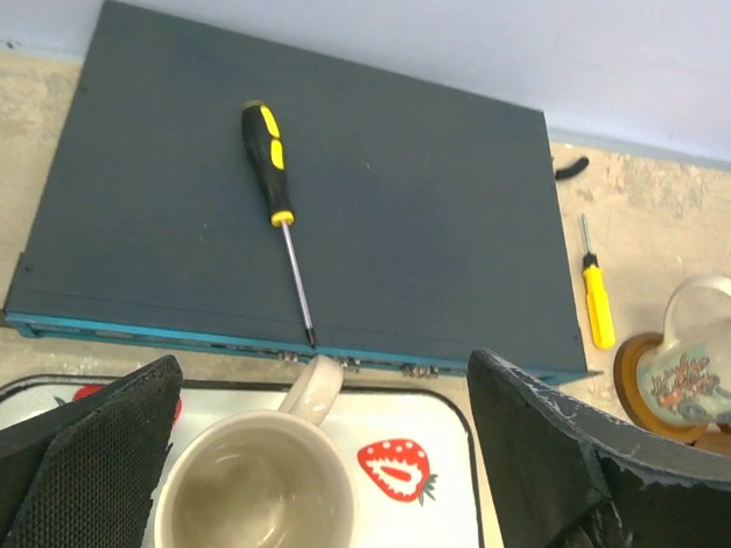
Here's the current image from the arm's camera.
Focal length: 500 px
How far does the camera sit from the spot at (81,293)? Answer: 324 mm
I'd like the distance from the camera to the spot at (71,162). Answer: 355 mm
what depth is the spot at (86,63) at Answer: 389 mm
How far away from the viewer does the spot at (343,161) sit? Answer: 433 mm
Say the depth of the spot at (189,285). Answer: 350 mm
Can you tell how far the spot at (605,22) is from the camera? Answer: 494 mm
